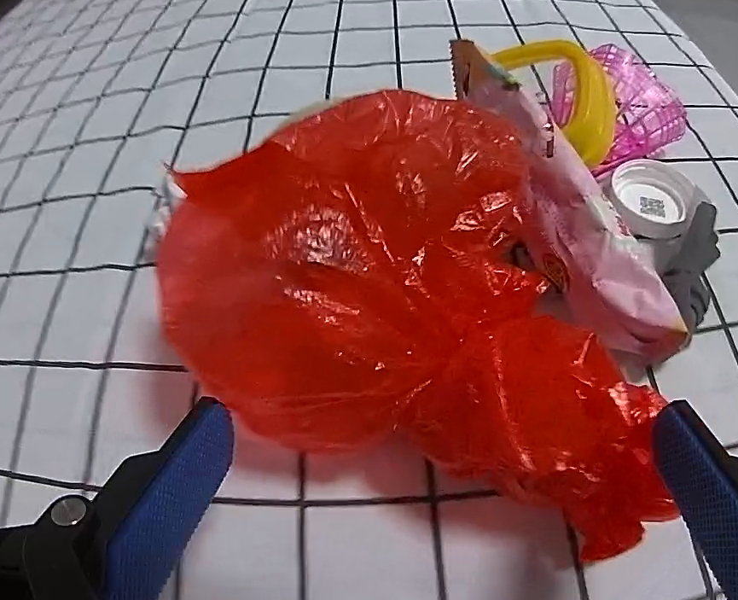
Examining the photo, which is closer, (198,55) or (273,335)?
(273,335)

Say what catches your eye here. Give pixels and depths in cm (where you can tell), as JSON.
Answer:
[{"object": "pink snack wrapper", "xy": [581, 232], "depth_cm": 15.1}, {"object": "yellow ring", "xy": [572, 87]}, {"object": "checked tablecloth", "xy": [359, 10], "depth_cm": 32.4}, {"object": "crumpled red plastic bag", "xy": [393, 300], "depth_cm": 11.8}, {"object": "white lid", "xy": [653, 202], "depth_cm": 20.2}, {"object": "pink mesh cup", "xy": [649, 113]}]

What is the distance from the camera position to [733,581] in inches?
2.40

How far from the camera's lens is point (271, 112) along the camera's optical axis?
26.0cm

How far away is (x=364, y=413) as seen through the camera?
124mm

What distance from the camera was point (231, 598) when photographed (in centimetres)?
13.2

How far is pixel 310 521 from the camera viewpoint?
14.5 centimetres

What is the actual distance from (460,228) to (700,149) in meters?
0.185

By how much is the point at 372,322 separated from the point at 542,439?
0.045m

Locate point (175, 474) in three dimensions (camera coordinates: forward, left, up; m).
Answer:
(0.089, 0.036, -0.032)

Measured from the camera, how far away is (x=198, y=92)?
278 mm

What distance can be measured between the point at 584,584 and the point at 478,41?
0.957 ft

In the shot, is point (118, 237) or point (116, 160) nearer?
point (118, 237)

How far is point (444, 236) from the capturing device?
121 millimetres

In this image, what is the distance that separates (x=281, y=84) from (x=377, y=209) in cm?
19.1

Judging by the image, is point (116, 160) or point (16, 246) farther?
point (116, 160)

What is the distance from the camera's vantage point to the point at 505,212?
125 millimetres

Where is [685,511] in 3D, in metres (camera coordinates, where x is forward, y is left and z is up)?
(0.083, -0.060, -0.043)
